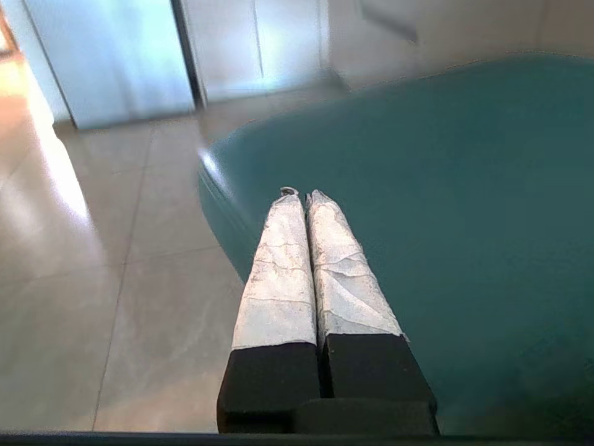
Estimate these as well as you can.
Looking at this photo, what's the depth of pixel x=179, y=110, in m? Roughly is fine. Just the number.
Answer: 2.01
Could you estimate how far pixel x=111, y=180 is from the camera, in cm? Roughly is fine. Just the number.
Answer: 155
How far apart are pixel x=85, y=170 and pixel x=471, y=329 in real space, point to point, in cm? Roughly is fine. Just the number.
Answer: 176
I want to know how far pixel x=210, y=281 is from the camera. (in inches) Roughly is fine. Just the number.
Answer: 42
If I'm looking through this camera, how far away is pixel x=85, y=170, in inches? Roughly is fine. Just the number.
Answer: 64
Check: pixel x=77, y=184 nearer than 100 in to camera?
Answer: Yes
